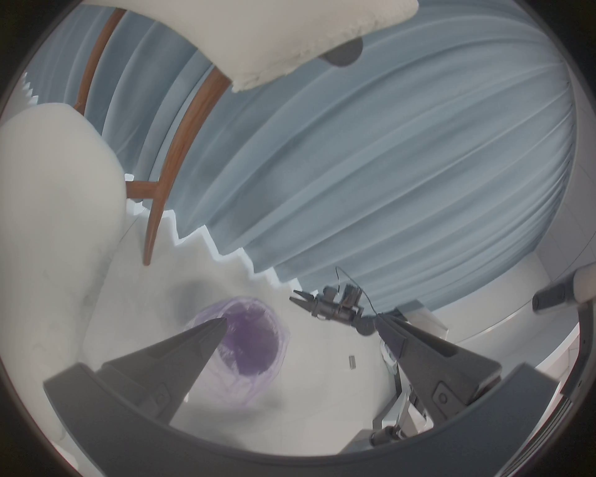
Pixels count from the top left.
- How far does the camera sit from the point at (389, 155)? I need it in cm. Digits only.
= 43.1
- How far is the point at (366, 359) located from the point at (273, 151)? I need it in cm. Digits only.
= 185.0
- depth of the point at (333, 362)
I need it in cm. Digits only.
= 92.1
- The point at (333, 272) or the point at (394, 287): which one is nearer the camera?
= point at (333, 272)
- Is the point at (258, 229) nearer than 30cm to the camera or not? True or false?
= False.
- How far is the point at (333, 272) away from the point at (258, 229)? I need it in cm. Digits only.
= 50.6
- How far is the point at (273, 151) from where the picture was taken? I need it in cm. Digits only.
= 44.4
